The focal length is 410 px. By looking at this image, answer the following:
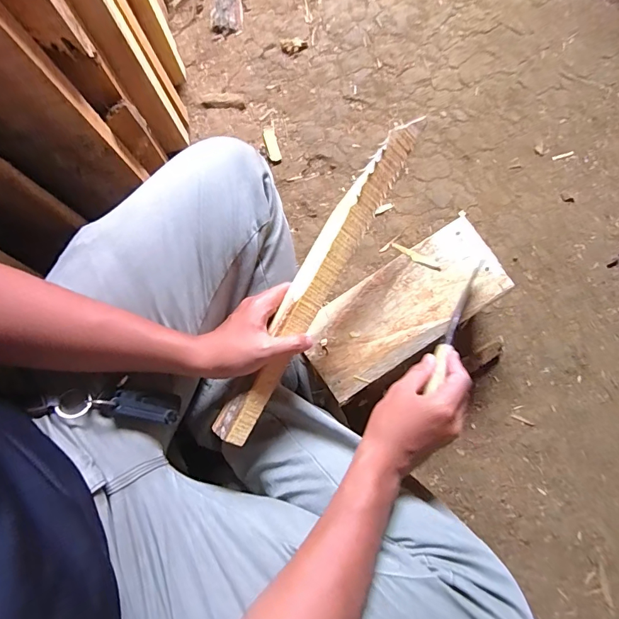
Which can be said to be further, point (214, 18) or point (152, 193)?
point (214, 18)

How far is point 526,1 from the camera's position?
0.76 metres

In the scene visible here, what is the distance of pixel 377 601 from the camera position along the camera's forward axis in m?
0.37

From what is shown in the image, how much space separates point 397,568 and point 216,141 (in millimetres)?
496

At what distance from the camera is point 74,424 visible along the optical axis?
393mm

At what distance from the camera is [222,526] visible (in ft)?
1.34

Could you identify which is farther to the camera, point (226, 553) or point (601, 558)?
point (601, 558)

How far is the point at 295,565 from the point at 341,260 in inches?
11.63

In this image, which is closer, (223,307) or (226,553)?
(226,553)

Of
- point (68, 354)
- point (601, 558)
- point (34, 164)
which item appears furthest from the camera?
point (601, 558)

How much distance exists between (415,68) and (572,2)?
1.046 ft

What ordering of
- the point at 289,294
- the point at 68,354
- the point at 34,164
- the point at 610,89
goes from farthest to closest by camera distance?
the point at 610,89
the point at 34,164
the point at 289,294
the point at 68,354

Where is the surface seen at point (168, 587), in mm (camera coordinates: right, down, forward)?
(-127, 250, 370)

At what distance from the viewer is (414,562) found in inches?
15.26

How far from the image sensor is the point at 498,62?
0.74 m

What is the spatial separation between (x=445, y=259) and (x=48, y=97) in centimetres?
51.7

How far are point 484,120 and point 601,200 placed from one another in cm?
23.4

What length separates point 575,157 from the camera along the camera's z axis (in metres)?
0.71

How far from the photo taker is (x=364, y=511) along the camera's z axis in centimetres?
37.3

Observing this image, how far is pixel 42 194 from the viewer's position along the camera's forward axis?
0.56 m

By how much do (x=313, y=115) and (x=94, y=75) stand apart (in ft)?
1.22

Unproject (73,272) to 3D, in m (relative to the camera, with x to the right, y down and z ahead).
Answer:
(-0.255, -0.040, 0.438)

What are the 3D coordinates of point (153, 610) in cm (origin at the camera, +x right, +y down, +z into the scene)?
(-13.7, 26.5, 36.2)
